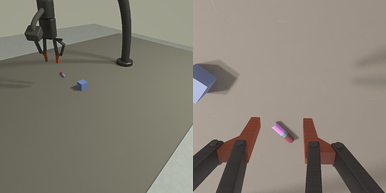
The battery at (283, 132): less than 500 millimeters from camera?
Yes.

What distance separates the block at (194, 83) from the camera? [millimetres]
About 200 millimeters.

Estimate how far from the lens the surface at (375, 112) is. [millimetres]
Roughly 254 millimeters.

When you look at this photo, can you tell me which of the two, the surface at (326, 92) or the surface at (196, 3), is positioned farther away from the camera that took it?
The surface at (326, 92) is further.

how about the surface at (349, 46), is it farther than 400 millimeters from the camera
No.

What's the depth of the surface at (222, 121) in this frame? [millimetres]
262 millimeters or so.

Tell me: the surface at (304, 16) or the surface at (350, 116), which is nearer the camera?
The surface at (304, 16) is the nearer one.

Between the block at (194, 83) and the battery at (283, 132), what's the distance? [millimetres]
~139 millimeters

